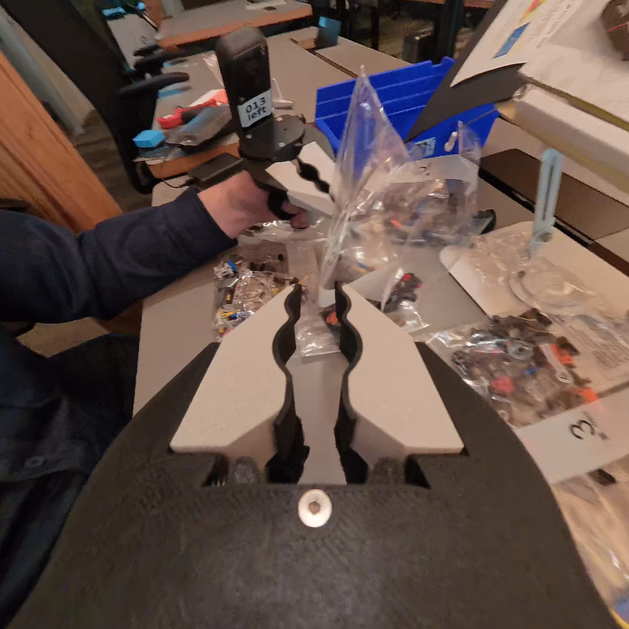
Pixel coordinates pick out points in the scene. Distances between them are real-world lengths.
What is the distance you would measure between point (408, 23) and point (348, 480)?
6301 millimetres

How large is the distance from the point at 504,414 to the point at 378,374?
0.780 feet

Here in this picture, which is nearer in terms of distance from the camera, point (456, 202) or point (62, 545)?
point (62, 545)

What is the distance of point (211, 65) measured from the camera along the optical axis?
2.480ft

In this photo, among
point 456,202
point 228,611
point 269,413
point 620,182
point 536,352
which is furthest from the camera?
point 456,202

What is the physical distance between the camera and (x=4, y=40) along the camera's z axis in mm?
2698

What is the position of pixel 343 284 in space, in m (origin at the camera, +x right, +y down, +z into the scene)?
(0.013, -0.014, 0.131)

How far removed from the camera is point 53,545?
274 mm

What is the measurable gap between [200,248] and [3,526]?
0.335 m

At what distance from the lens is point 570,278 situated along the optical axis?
317 millimetres

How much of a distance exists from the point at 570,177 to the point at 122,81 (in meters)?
1.555

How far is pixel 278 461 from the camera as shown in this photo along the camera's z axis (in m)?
0.256

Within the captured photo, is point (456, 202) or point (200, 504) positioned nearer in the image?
point (200, 504)

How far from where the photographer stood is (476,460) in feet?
0.199

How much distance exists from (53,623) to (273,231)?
46.0 cm

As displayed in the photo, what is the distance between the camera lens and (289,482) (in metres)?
0.246

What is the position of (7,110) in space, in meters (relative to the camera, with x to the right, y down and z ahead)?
(-0.492, -0.328, 0.456)

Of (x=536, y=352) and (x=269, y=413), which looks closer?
(x=269, y=413)

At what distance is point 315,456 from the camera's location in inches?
10.07

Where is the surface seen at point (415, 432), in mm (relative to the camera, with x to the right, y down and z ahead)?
(24, 28, 66)

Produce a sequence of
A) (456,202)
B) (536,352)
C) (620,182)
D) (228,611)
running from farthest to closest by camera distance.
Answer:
(456,202) → (536,352) → (620,182) → (228,611)

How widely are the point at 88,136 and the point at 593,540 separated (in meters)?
4.661

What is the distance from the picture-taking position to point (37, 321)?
37.1 centimetres
